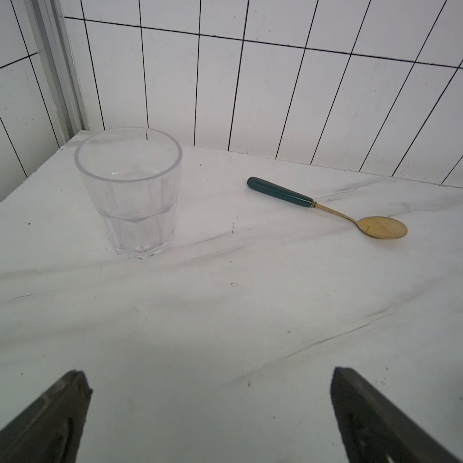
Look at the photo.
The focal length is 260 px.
left or right to line up w/ the gold spoon near column 340, row 212?
Right

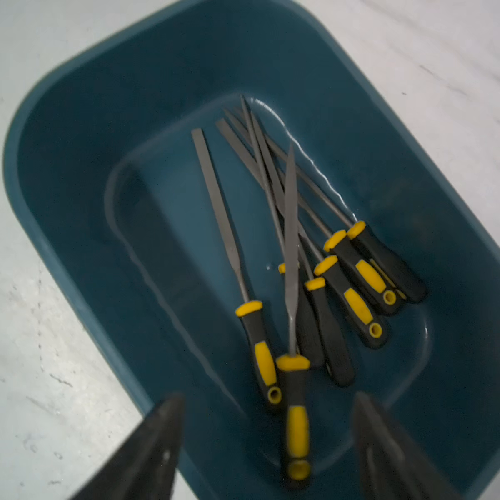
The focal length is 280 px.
left or right to line up w/ the storage box near column 61, row 143?
Left

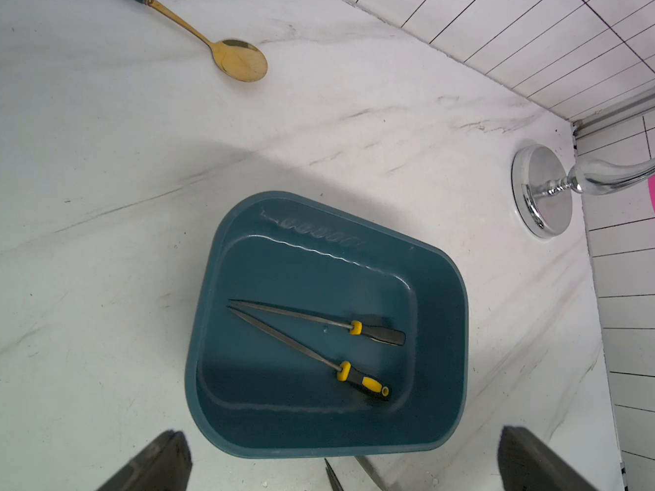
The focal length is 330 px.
left or right to line up w/ the gold spoon near column 238, row 60?
Left

